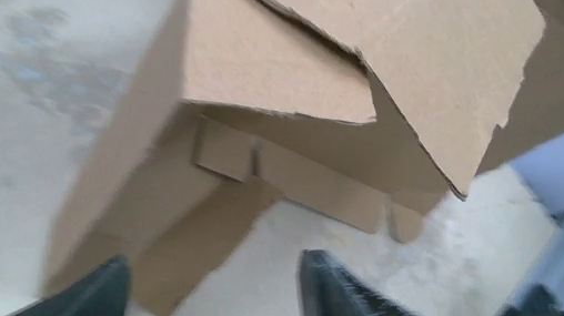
**Question:** The box near [352, 41], left of the hand or right of it? Use a full sentence.
**Answer:** The side of the gripper that the box near [352, 41] is on is the right.

**Question:** how far in front of the tool tip is the box near [352, 41], along the approach
(Unit: meters) Use a full sentence.
**Answer:** The forward offset of the box near [352, 41] from the gripper's fingertips along the gripper's axis is 0.080 meters.

